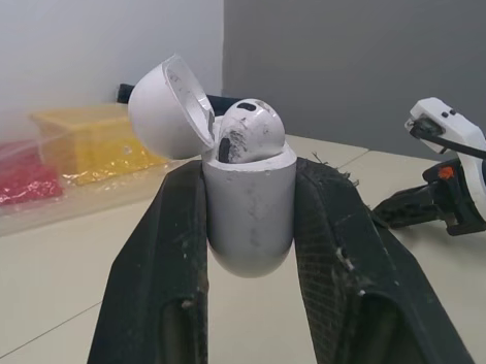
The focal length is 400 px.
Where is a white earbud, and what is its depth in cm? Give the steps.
Location: (252, 133)
Opposite edges: (220, 131), (284, 131)
Size in pixels = 284 - 220 = 64 px
Actual size ~ 1.3 cm
Distance = focal length * actual size / size in pixels = 400 * 1.3 / 64 = 8.1 cm
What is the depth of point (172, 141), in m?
0.08
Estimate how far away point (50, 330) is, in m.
0.24
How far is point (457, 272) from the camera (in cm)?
29.8
